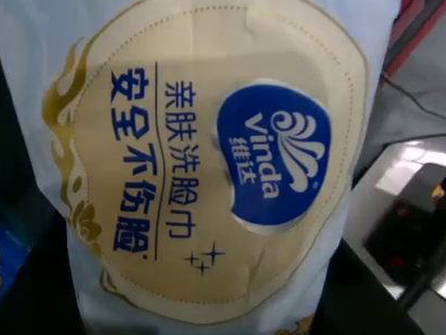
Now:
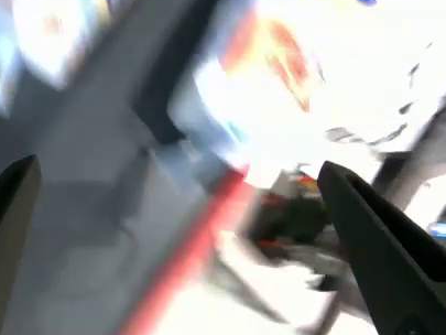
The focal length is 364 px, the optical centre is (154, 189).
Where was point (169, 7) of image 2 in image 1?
out of view
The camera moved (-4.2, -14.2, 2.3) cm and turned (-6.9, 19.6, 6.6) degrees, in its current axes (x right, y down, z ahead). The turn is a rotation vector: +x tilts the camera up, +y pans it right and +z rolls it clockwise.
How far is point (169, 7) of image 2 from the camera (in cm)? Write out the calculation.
Same point in image 1: out of view, so can't triangulate
Depth by eye ≈ 28.5 cm
